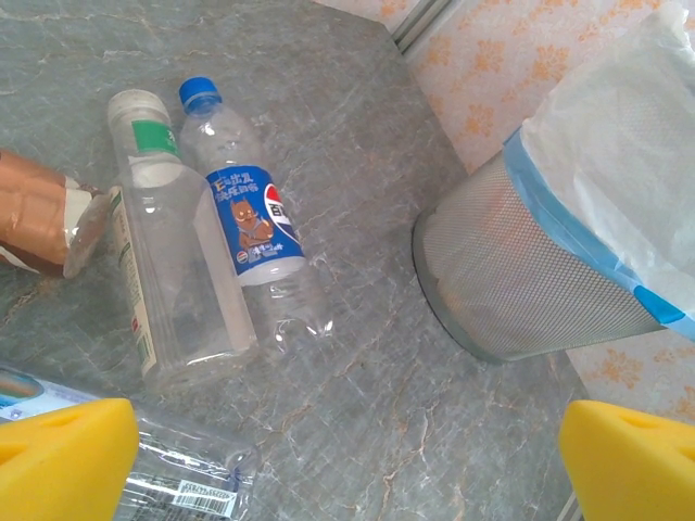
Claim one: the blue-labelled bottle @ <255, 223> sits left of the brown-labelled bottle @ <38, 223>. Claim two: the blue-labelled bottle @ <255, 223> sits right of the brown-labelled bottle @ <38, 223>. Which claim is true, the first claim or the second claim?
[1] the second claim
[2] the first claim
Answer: 1
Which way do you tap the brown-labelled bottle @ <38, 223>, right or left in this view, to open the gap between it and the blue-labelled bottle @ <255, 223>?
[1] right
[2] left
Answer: 2
